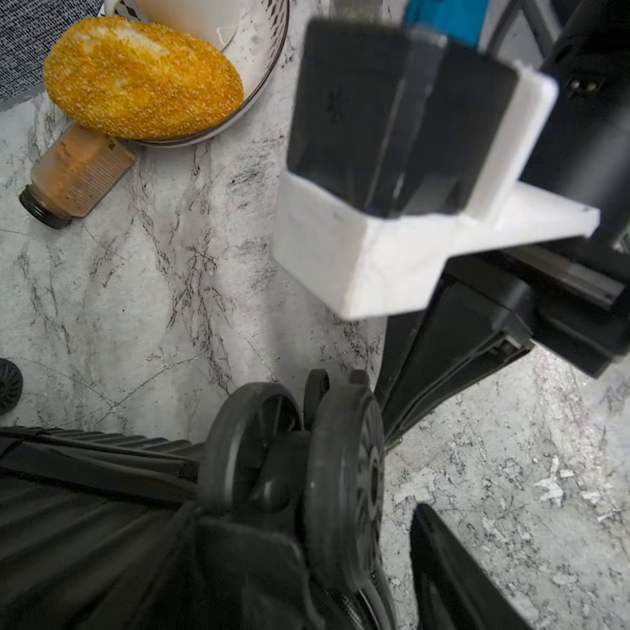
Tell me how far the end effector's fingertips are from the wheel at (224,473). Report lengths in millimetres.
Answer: Distance from the claw tips to the wheel at (224,473) is estimated at 26mm.
